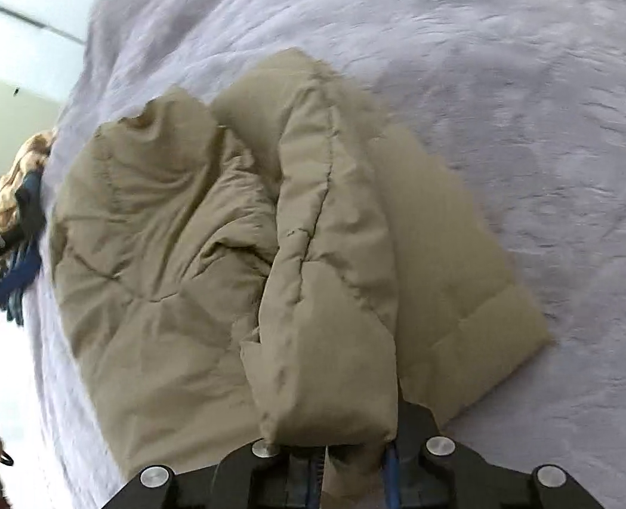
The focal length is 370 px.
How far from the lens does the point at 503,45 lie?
0.206m

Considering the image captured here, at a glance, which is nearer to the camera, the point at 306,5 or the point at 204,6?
the point at 306,5

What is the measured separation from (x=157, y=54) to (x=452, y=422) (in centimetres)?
67.5

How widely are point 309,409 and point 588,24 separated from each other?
0.285 m

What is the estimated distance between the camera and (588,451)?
12.7cm

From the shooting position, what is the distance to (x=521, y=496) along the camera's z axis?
0.183ft

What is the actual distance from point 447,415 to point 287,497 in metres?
0.122

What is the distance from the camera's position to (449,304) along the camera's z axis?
0.160m

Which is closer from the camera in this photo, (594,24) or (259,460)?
(259,460)

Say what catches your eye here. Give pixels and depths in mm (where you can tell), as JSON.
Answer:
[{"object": "lilac bed", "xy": [599, 117], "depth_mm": 159}, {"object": "scarf", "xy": [8, 199]}, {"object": "tan padded jacket", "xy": [162, 259]}]

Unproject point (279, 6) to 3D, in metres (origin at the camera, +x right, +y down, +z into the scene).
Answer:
(-0.048, -0.297, 0.372)

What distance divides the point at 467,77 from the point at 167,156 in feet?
0.645

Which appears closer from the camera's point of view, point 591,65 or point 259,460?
point 259,460

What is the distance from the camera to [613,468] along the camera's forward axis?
11.5 centimetres

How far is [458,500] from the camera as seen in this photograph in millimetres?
55

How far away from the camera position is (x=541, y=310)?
16.3 centimetres

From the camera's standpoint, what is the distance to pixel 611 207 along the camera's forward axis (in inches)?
5.88

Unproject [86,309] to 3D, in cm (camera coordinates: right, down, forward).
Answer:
(-13.6, 2.9, 19.1)
